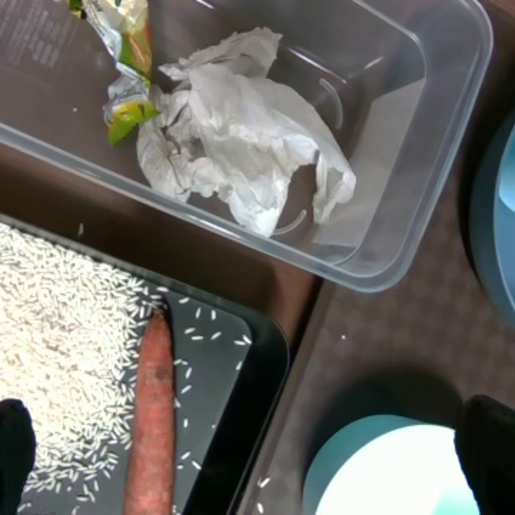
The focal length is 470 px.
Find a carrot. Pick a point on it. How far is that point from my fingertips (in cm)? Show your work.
Where the fingertips would meet: pixel (236, 423), depth ≈ 9.5 cm
Carrot: pixel (149, 487), depth ≈ 24.4 cm
Ahead = object depth − fingertip depth = 24.4 − 9.5 = 14.9 cm
Right of the fingertips ≈ -4.7 cm
Down from the fingertips ≈ 8.7 cm
Distance = √(ahead² + right² + down²) = √(14.9² + (-4.7)² + 8.7²) = 17.9 cm
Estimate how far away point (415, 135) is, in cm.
21.6
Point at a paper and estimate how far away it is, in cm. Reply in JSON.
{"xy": [235, 133], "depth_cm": 21.4}
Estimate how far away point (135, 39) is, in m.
0.21
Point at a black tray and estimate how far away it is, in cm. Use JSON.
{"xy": [229, 401], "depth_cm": 27.6}
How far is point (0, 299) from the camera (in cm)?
24.3
